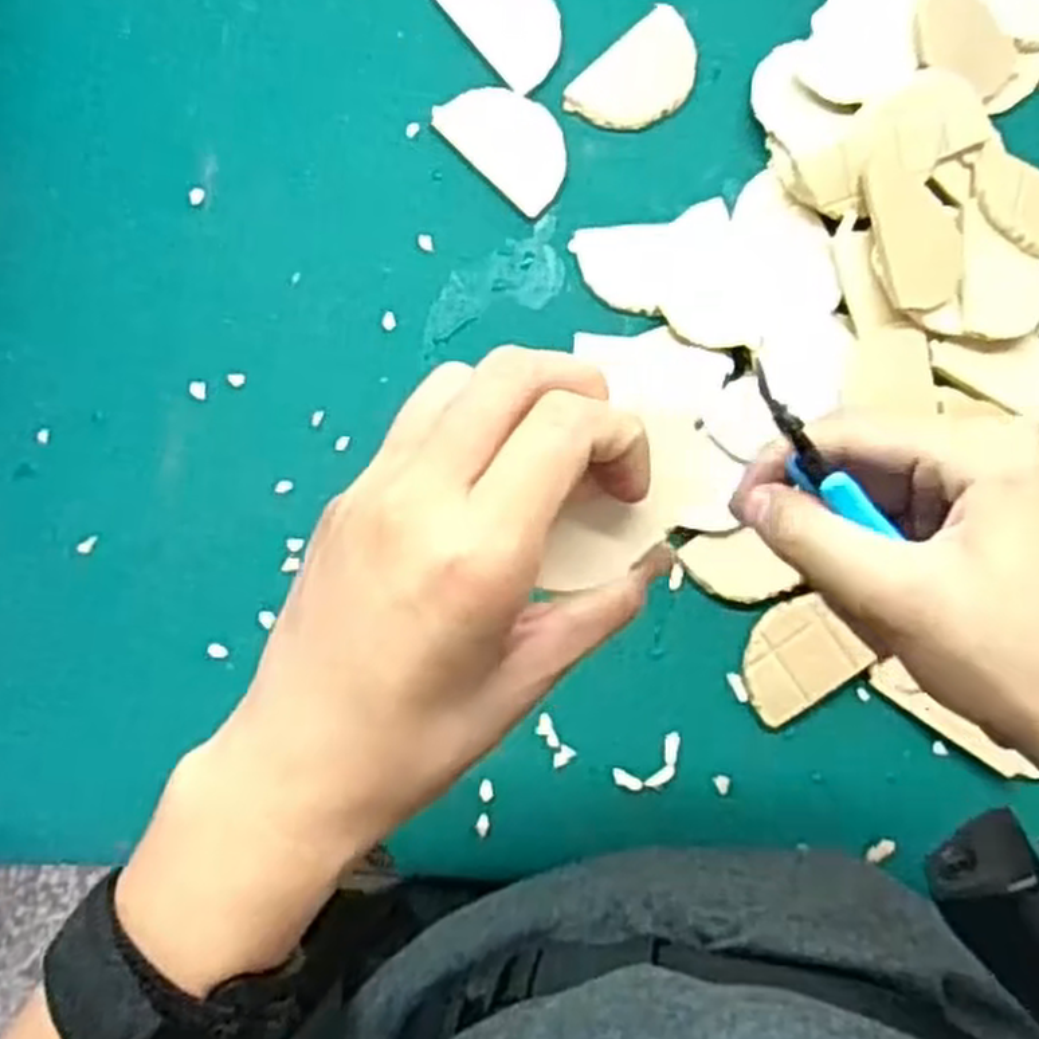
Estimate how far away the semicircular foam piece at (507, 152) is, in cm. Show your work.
Opposite edges: (436, 106), (545, 210)
Real size: about 7.4 cm
Apparent size = sqrt((545 - 436)^2 + (210 - 106)^2) = 151 px
Focal length: about 1070 px
Distance from the camera = focal length * real size / apparent size = 1070 * 7.4 / 151 = 52.4 cm
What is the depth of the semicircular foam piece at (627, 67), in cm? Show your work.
Opposite edges: (565, 112), (678, 12)
Real size: about 7.4 cm
Apparent size = sqrt((678 - 565)^2 + (112 - 12)^2) = 151 px
Distance from the camera = focal length * real size / apparent size = 1070 * 7.4 / 151 = 52.4 cm
